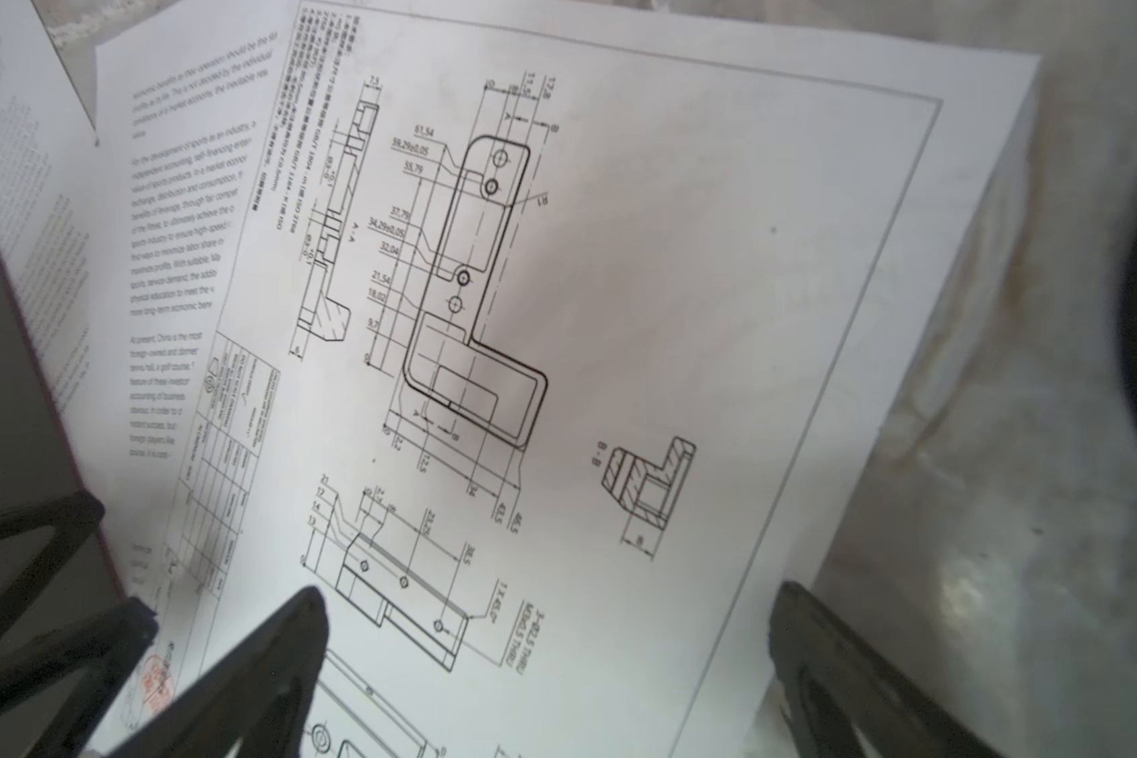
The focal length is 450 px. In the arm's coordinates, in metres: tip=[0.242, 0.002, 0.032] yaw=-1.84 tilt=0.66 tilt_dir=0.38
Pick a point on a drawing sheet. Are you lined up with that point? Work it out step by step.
Drawing sheet: pixel (526, 262)
Going straight down, the gripper lands at: (579, 570)
Error right in the picture ≈ -0.014 m
Error up in the picture ≈ 0.073 m
Picture right, in the arm's axes = (cos(yaw), sin(yaw)) = (cos(-1.84), sin(-1.84)) = (-0.266, -0.964)
Picture up, in the arm's axes = (-sin(yaw), cos(yaw)) = (0.964, -0.266)
Move = error right * picture right + error up * picture up = -0.014 * (-0.266, -0.964) + 0.073 * (0.964, -0.266) = (0.074, -0.006) m
Goal = tip + move = (0.242, 0.002) + (0.074, -0.006) = (0.316, -0.004) m
Length of the move = sqrt(0.074^2 + (-0.006)^2) = 0.074 m
Lined up (within 0.02 m)? 0.074 >= 0.02, so no
